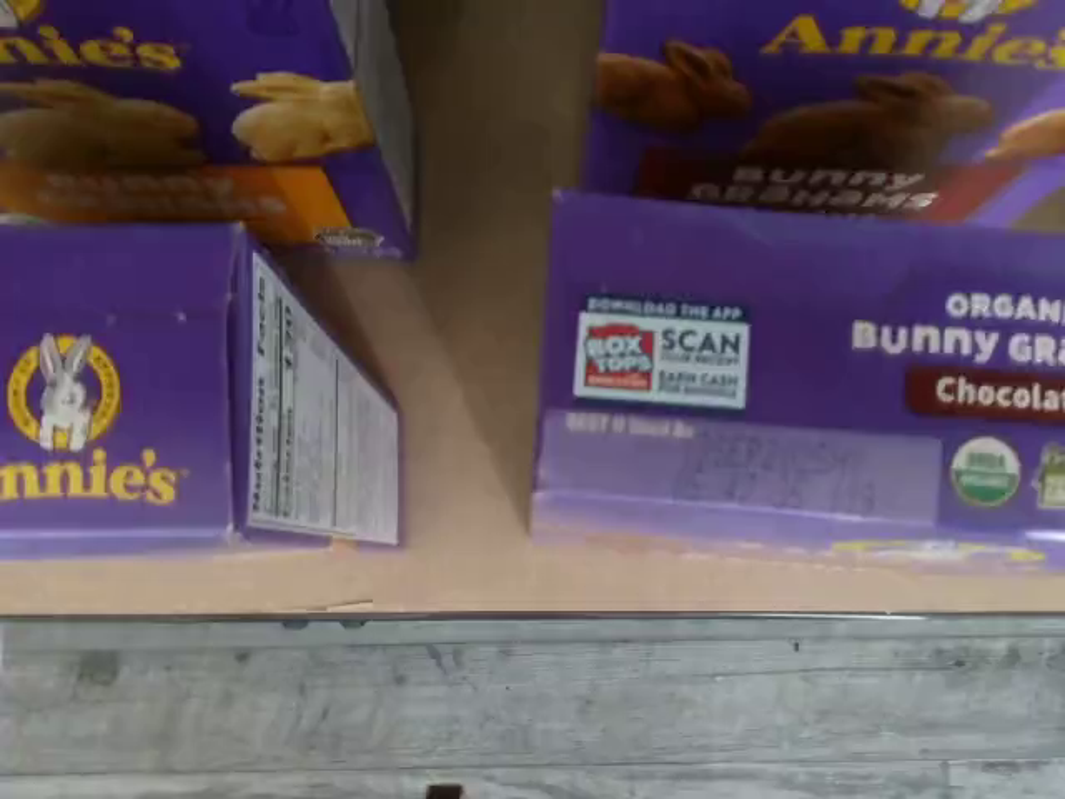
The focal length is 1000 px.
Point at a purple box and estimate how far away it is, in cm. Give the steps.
Location: (187, 411)
Edges: (196, 225), (199, 546)
Apparent size = √((199 - 196)² + (546 - 225)²) = 321 px
Real size ≈ 4.6 cm
Depth = focal length × real size / apparent size = 1000 × 4.6 / 321 = 14.3 cm
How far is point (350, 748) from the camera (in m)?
0.395
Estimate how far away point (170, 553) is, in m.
0.153
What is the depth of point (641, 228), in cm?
14.7
